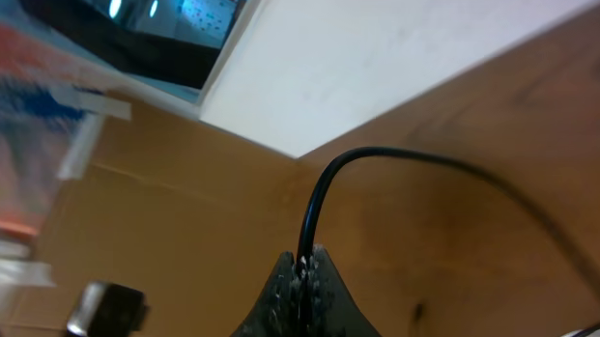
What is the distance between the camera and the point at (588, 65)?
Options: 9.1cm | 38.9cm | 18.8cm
38.9cm
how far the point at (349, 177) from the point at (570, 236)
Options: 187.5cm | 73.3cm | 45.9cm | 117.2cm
45.9cm
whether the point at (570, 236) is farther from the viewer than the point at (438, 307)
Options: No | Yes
No
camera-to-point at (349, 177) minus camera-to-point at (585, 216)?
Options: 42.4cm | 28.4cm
42.4cm
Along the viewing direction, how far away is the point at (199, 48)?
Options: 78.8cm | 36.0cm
78.8cm
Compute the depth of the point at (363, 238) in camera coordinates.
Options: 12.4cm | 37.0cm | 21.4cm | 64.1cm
64.1cm
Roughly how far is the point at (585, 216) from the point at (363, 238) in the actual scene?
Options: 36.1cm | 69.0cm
36.1cm
